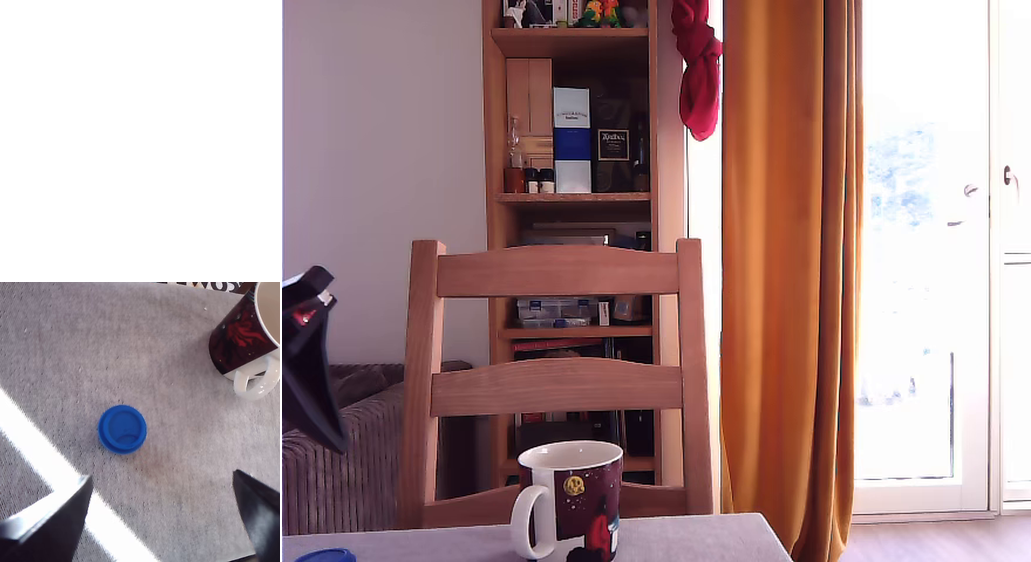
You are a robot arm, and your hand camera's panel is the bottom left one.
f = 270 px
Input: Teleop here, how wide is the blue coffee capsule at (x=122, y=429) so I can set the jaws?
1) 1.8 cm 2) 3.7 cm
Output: 2
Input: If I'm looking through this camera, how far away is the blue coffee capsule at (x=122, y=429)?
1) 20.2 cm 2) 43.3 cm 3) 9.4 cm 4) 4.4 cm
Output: 1
